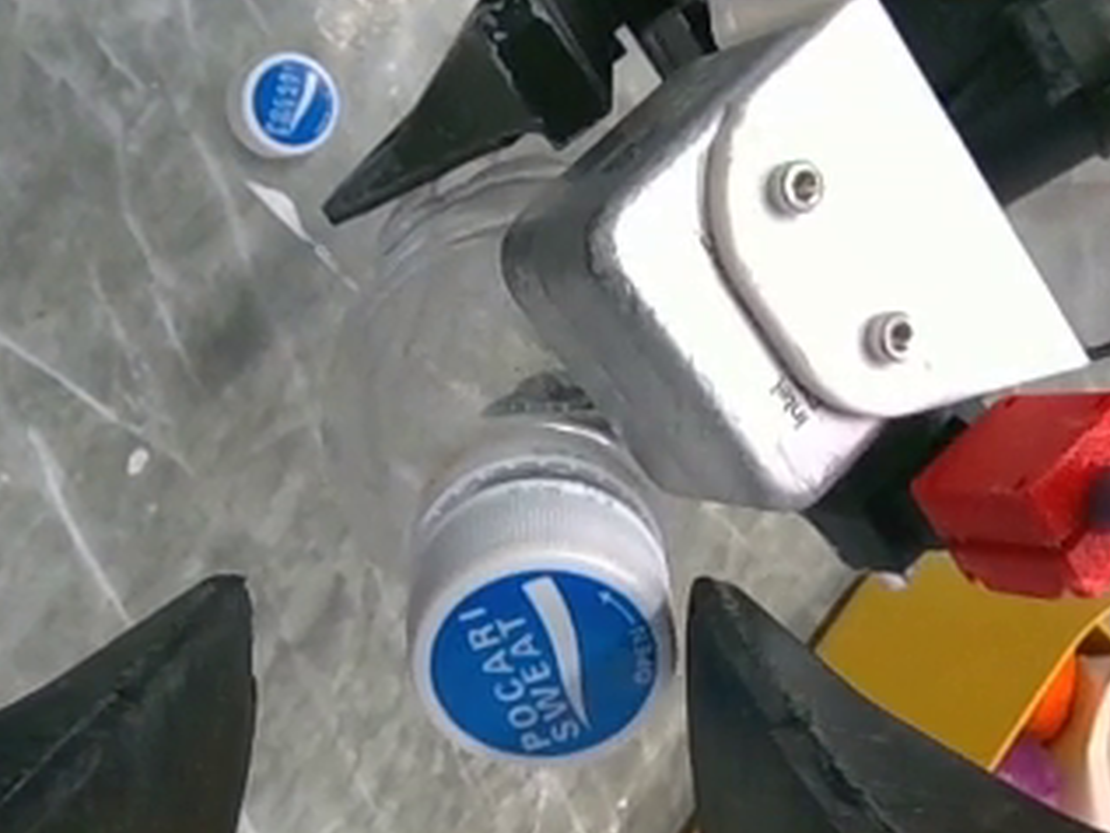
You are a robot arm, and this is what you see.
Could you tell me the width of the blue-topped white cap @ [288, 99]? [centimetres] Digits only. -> 3.0
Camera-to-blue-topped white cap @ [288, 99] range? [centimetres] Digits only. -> 40.1
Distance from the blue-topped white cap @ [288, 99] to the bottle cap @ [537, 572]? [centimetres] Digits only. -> 28.9
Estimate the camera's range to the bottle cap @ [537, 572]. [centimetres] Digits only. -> 14.4
